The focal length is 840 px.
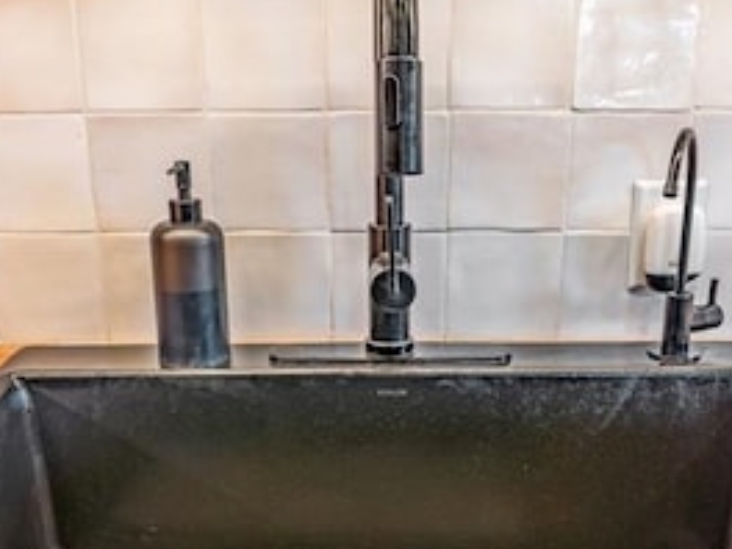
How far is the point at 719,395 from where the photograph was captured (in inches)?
31.1

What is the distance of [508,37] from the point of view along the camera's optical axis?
840 millimetres

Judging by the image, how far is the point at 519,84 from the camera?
85 cm

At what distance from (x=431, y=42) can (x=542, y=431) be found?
1.30ft

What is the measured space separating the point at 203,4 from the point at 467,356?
0.43 metres

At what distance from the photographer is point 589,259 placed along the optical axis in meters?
0.88

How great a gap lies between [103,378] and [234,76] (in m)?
0.33

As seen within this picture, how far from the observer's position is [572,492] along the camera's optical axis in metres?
0.80

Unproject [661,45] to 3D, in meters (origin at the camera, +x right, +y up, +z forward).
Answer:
(0.29, 0.22, 0.84)

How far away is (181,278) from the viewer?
80cm

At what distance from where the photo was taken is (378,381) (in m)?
0.80

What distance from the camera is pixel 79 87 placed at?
34.1 inches

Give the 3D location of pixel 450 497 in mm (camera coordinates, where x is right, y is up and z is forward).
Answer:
(84, -221, 809)

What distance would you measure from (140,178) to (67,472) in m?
0.31

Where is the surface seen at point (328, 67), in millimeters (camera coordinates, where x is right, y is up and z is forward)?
(-36, 203, 851)

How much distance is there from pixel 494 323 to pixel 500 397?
119 mm

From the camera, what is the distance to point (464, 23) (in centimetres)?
84

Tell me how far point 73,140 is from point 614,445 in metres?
0.62
